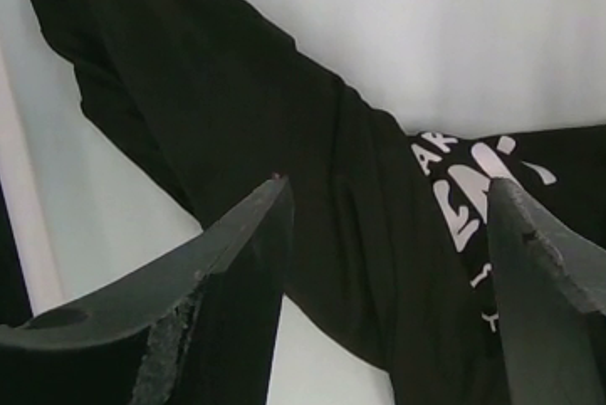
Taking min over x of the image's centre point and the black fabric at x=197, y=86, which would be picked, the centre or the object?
the object
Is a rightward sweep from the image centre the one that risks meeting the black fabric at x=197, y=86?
no
